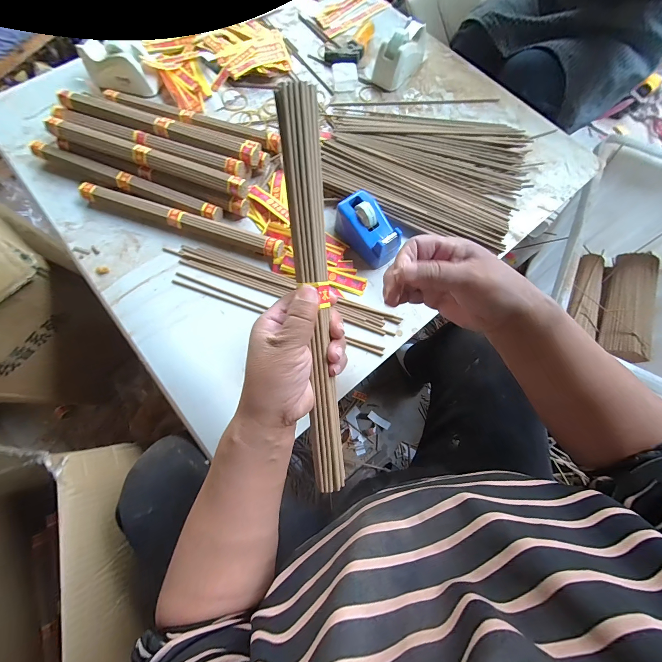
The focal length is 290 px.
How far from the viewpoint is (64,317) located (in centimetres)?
54.8

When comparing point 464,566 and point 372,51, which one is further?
point 372,51

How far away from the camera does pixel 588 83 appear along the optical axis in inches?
23.15

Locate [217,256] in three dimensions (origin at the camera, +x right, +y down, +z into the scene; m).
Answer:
(-0.169, -0.111, 0.431)

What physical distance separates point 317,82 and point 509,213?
1.412 feet

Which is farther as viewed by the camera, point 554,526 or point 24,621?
point 24,621

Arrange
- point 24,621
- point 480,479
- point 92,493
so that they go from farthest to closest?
point 24,621 → point 92,493 → point 480,479

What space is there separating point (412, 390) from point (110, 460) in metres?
0.660

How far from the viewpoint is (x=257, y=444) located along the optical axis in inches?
8.52

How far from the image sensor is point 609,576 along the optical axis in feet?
0.479

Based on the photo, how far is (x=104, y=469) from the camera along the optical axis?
0.401m

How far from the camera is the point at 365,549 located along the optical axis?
0.195 metres

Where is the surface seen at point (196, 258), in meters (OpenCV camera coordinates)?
(-0.199, -0.107, 0.427)

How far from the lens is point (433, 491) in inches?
8.75

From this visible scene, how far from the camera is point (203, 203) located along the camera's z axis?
0.431 m

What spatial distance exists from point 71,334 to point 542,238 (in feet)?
3.769

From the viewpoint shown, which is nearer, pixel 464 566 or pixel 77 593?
pixel 464 566

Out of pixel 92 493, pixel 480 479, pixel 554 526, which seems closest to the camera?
pixel 554 526

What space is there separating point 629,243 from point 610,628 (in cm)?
102.2

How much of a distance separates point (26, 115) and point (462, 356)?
83.5cm

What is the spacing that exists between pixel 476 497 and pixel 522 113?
0.669m

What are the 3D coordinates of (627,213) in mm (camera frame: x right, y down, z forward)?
(773, -306, 749)

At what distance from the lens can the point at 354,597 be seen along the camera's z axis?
17.2cm
